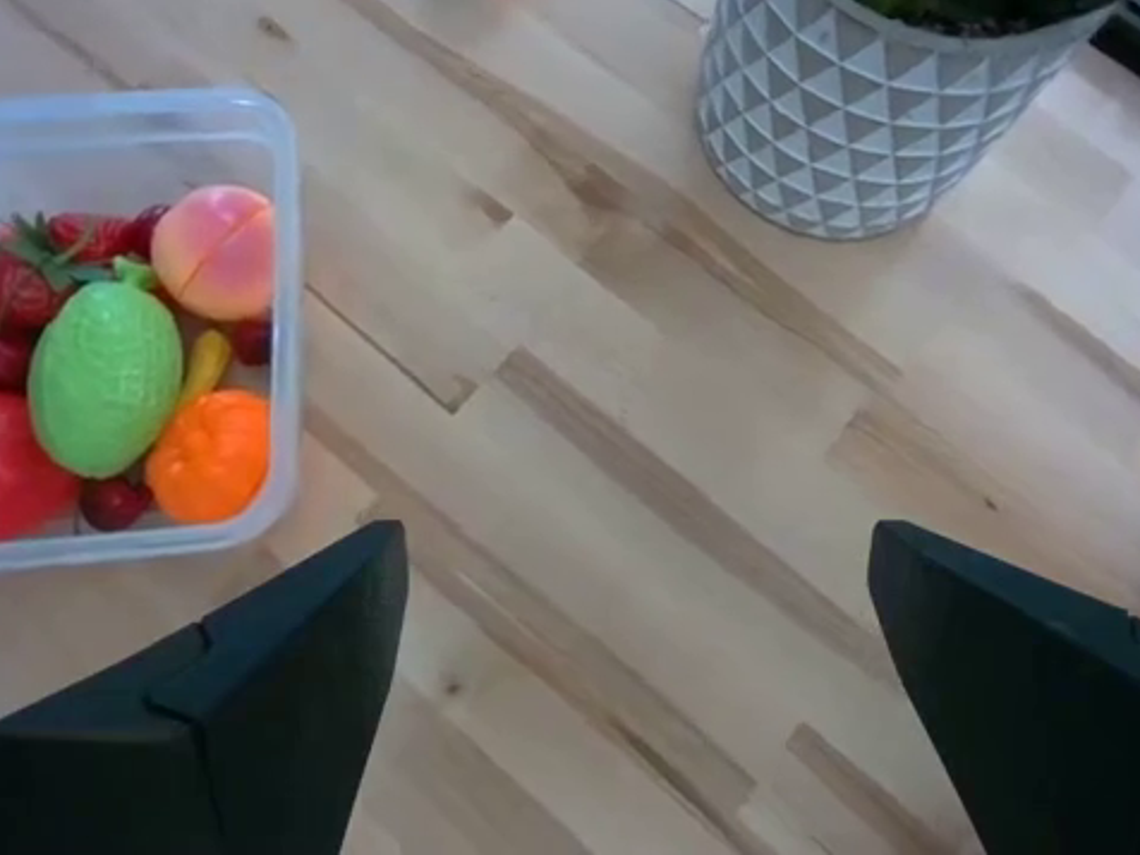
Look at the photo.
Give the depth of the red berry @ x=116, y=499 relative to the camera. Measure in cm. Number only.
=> 28.7
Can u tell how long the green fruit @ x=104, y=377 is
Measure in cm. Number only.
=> 6.7
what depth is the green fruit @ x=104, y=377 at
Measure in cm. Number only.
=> 25.7
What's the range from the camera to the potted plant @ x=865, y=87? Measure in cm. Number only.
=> 26.6
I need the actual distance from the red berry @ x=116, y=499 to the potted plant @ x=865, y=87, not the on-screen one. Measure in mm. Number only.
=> 308
